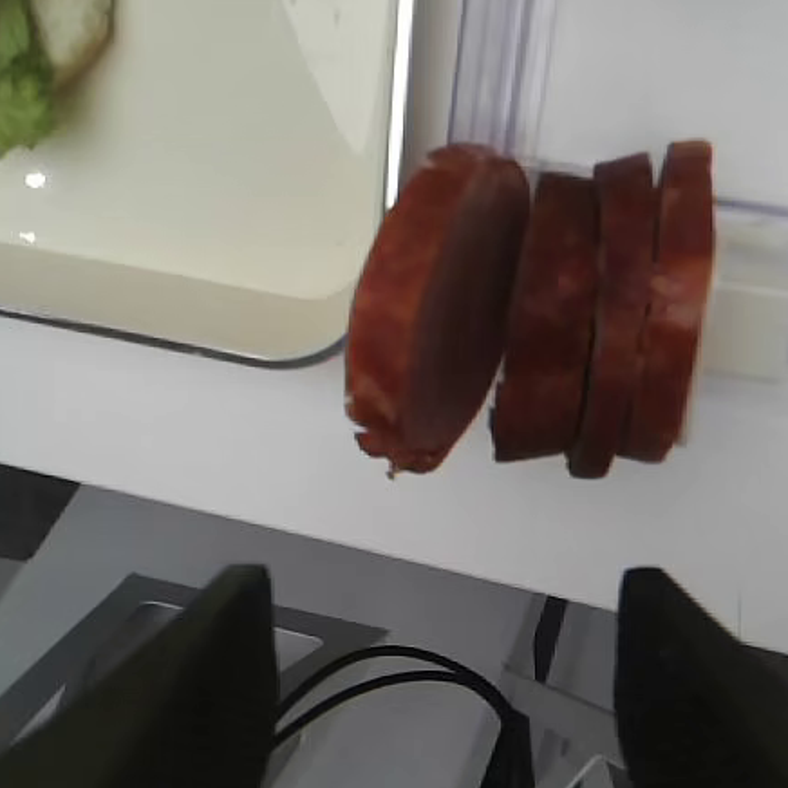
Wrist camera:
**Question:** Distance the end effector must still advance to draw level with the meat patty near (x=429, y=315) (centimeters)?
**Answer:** ~5.1 centimeters

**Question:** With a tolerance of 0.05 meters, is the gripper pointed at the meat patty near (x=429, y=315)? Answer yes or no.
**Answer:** Yes

